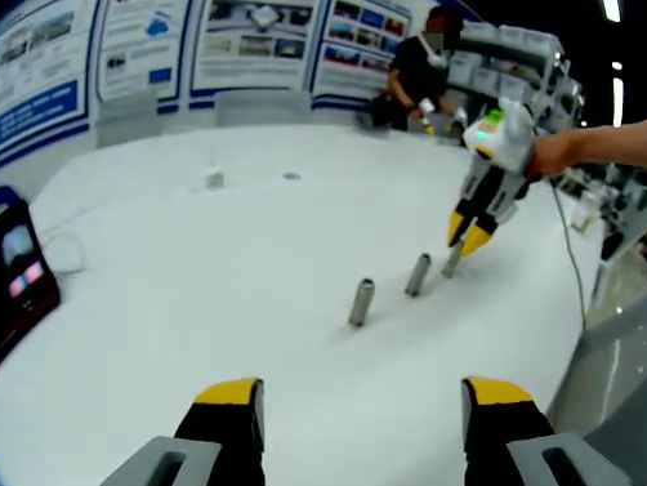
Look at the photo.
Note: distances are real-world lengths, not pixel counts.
How far is pixel [383, 334] away from pixel [529, 359]? Answer in a sentence. The estimated distance from pixel [529, 359] to pixel [383, 334] is 18.7 cm.
Depth to pixel [231, 329], please. Answer in a sentence. The camera sees pixel [231, 329] at a depth of 24.7 cm.
Which one's further back, pixel [529, 359] or pixel [196, 103]? Answer in a sentence. As for pixel [529, 359] and pixel [196, 103], the farther away is pixel [196, 103].
Depth estimate for pixel [223, 71], please. Answer in a sentence. Pixel [223, 71] appears at a camera distance of 168.3 cm.
From pixel [196, 103], how far is pixel [313, 241]? Answer in a sentence. A straight line from pixel [196, 103] to pixel [313, 241] would be 196.7 cm long.
What is the depth value of pixel [313, 241]? Answer in a sentence. The camera depth at pixel [313, 241] is 38.6 cm.
